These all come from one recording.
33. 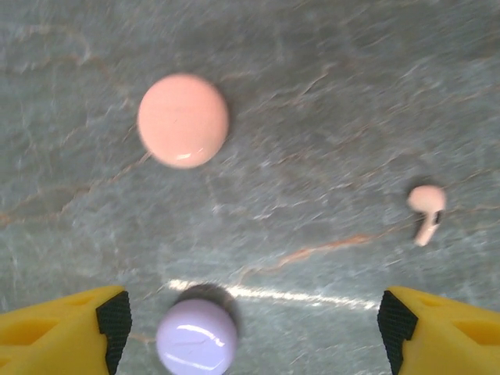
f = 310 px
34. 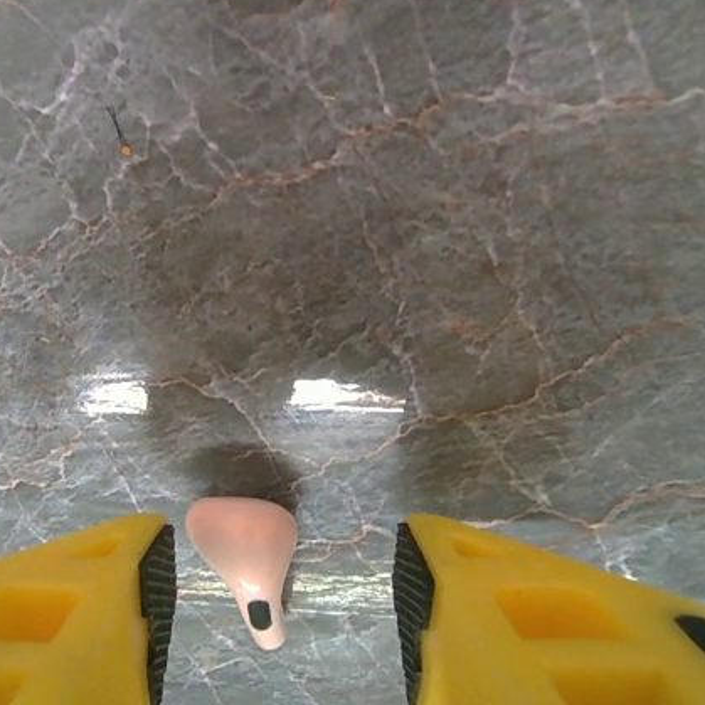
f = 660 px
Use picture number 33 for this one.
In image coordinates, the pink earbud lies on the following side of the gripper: right.
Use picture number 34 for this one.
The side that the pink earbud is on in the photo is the left.
